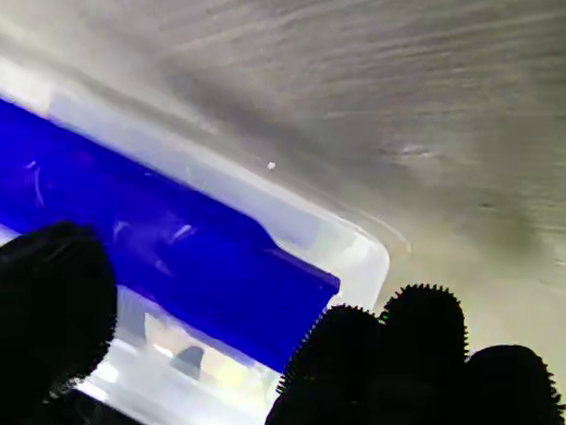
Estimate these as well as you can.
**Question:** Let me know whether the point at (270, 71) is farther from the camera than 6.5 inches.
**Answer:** no

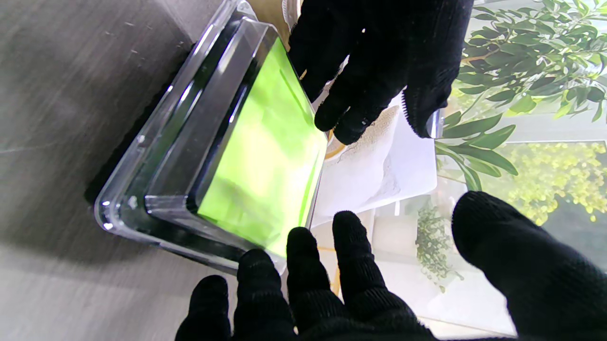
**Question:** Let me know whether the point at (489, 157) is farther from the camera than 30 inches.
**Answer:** no

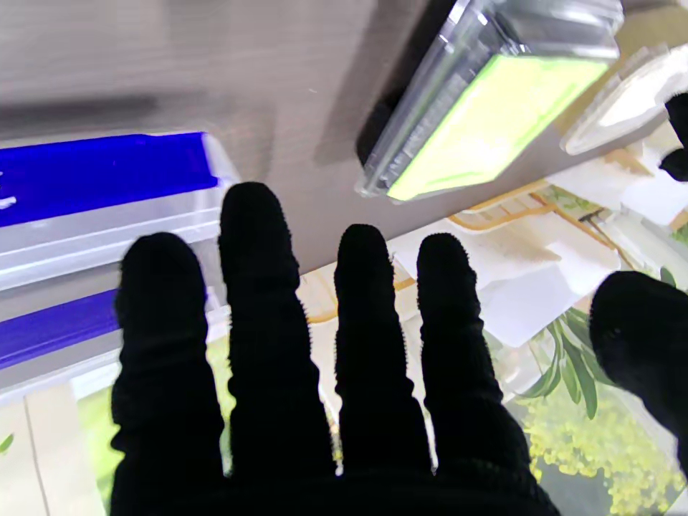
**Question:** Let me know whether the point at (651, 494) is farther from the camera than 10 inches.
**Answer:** yes

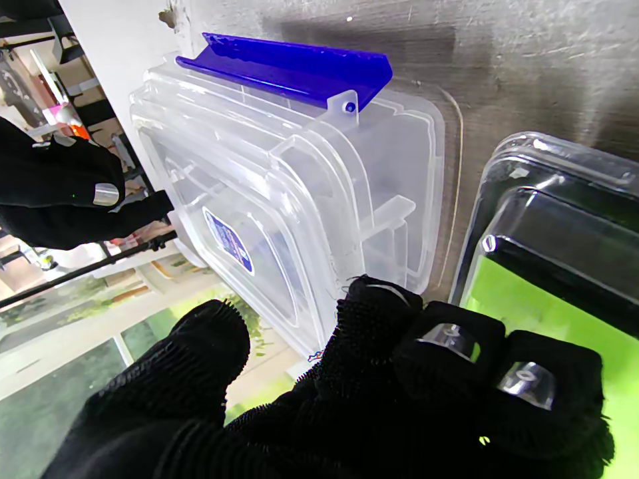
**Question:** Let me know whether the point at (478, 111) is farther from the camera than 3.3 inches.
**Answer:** yes

